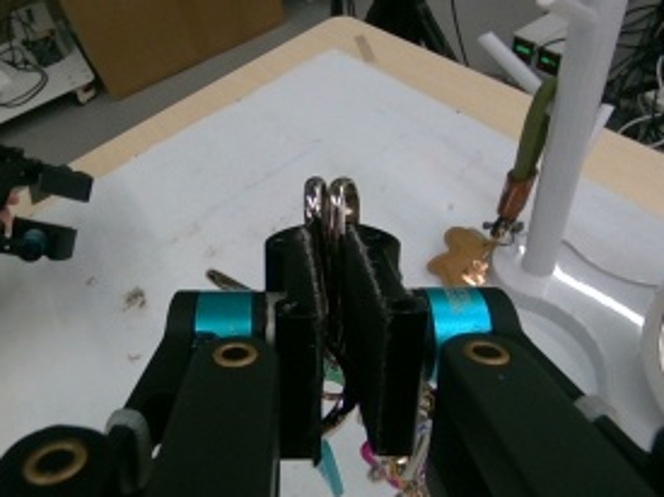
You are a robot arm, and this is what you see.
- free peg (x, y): (563, 6)
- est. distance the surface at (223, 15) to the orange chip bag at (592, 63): not in the image
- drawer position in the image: not in view
